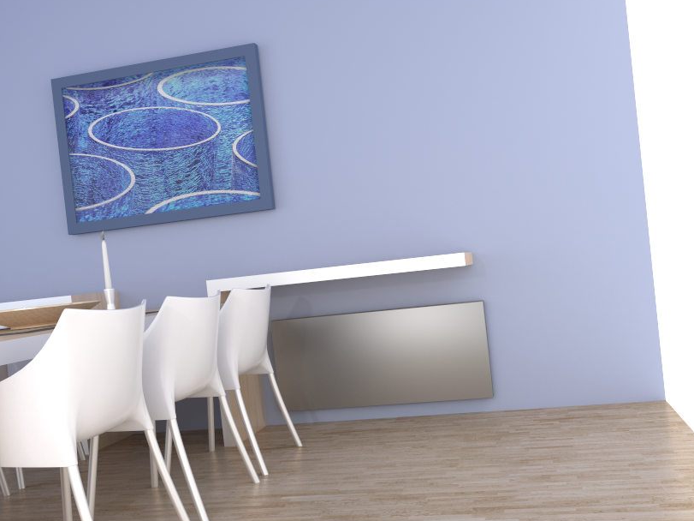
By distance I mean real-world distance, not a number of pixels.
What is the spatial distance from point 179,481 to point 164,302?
38.7 inches

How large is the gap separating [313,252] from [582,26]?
1810mm

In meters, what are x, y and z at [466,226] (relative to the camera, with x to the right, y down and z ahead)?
(0.63, -0.18, 3.97)

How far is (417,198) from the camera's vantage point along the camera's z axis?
13.2 feet

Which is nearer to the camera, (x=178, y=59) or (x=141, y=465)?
(x=141, y=465)

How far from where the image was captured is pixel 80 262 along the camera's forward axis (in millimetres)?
4514

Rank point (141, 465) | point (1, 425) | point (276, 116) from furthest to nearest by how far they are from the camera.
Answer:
point (276, 116), point (141, 465), point (1, 425)

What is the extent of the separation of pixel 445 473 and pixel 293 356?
1437 mm

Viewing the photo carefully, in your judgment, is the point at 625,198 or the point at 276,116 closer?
the point at 625,198

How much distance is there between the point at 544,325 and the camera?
3881 mm

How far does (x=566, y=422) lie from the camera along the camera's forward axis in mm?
3495

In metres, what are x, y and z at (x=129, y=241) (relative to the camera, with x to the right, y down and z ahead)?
(-1.26, -0.11, 4.44)

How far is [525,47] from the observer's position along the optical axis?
12.8ft

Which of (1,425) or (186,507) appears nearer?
(1,425)

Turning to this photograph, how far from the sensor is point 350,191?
4.12 metres

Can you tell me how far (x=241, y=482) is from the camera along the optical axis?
10.2ft

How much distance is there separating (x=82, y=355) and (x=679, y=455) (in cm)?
212

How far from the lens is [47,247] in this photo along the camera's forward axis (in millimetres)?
4567

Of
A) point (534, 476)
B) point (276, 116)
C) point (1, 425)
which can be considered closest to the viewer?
point (1, 425)

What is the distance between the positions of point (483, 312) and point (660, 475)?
4.74 feet

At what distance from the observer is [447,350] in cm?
392

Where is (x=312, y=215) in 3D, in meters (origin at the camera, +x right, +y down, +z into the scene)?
(-0.19, -0.25, 4.17)

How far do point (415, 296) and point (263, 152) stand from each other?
113 centimetres
